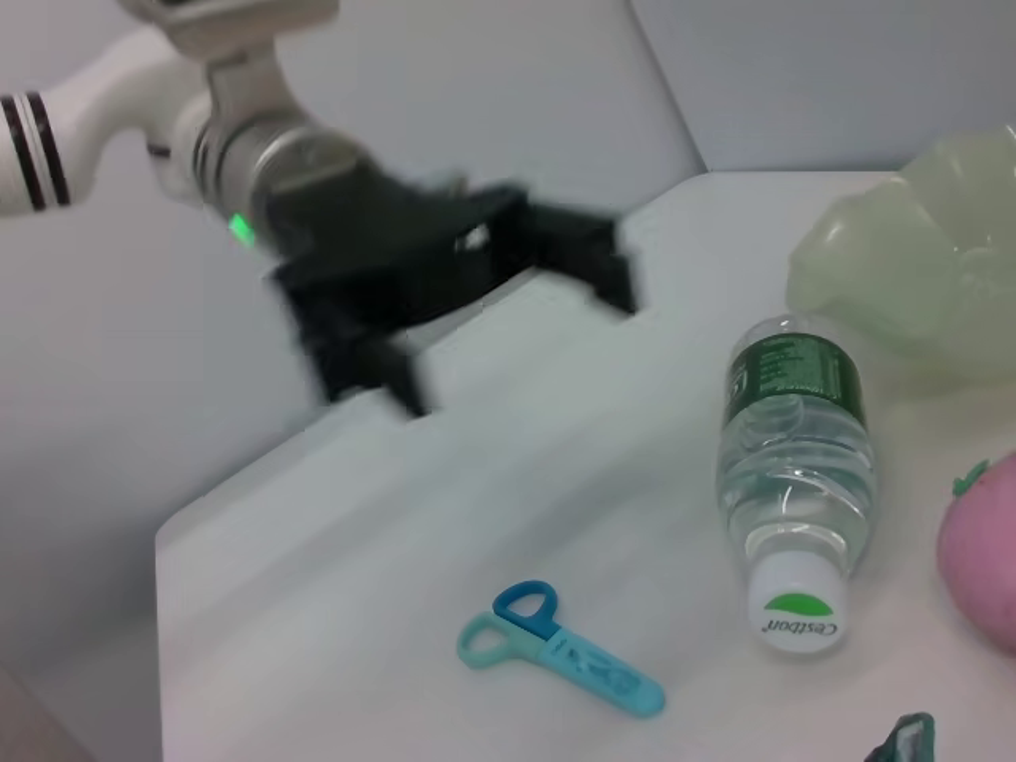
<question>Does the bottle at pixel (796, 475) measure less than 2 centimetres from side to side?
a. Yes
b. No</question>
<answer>b.</answer>
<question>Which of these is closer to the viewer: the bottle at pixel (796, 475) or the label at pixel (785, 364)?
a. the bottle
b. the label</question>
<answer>a.</answer>
